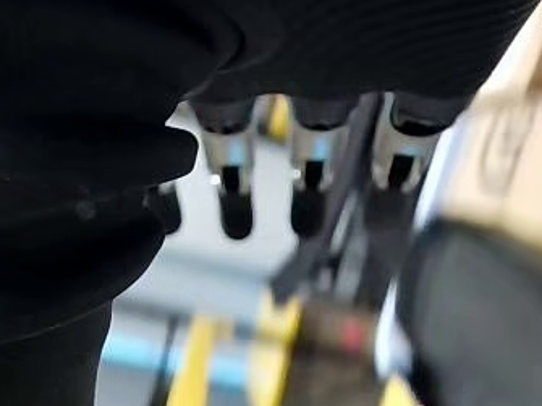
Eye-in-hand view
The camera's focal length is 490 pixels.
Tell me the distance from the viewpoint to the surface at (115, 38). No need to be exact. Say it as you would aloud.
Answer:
fifty-five millimetres
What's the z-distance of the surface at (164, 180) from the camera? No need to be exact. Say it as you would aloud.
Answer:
sixty-nine millimetres
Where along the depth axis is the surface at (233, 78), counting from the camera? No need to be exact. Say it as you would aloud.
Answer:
ninety-four millimetres
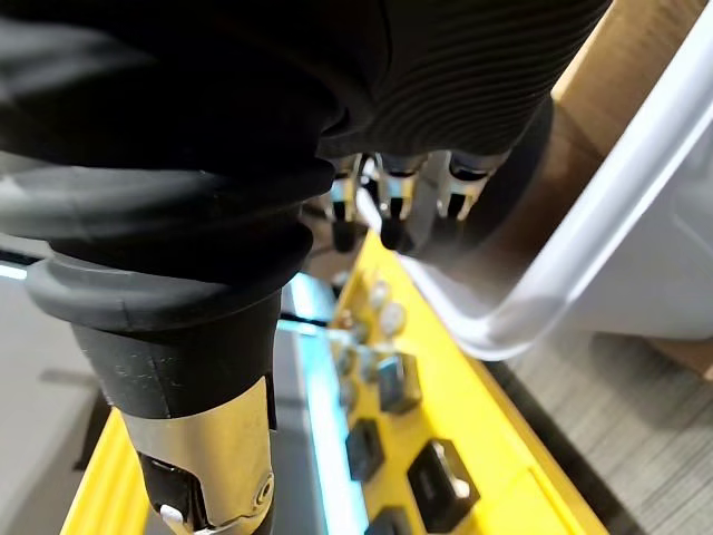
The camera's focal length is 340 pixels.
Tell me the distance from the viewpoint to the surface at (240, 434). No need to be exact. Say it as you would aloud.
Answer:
one hundred one millimetres
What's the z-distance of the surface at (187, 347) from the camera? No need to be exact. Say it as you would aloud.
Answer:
seventy-eight millimetres
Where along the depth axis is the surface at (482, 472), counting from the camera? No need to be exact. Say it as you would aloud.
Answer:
four hundred ninety-five millimetres
